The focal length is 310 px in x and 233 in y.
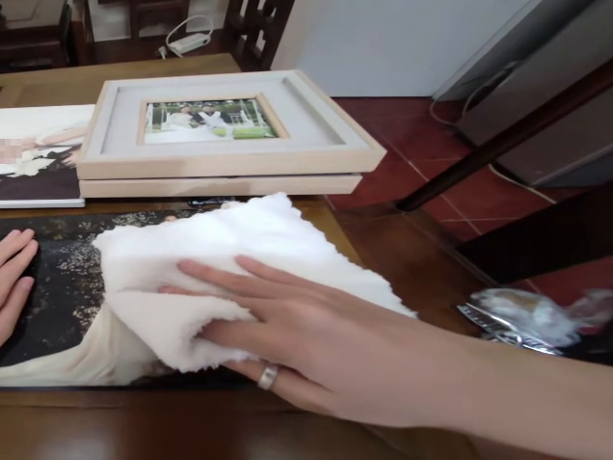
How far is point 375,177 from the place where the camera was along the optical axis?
178.2 centimetres

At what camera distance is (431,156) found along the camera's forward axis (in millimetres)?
1946

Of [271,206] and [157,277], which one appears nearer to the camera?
[157,277]

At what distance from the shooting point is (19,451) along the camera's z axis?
0.453 feet

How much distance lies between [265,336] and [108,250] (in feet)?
0.44

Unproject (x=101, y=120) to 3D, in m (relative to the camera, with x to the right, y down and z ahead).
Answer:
(-0.194, -0.167, 0.297)

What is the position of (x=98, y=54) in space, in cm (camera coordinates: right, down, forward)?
(-62.3, -83.4, 93.8)

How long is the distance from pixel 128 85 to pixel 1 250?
0.35 meters

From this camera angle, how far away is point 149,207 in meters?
0.30

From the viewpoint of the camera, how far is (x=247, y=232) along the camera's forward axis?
256mm

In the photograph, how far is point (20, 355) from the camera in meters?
0.15

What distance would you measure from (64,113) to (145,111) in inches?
5.07

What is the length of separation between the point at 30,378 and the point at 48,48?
106.8 centimetres

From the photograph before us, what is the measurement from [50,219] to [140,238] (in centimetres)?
11.0

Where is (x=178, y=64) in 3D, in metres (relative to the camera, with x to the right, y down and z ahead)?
(-0.201, -0.408, 0.566)

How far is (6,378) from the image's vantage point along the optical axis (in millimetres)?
139

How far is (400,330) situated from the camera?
0.614 feet

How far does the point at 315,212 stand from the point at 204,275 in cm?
17.8

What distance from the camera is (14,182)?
9.64 inches
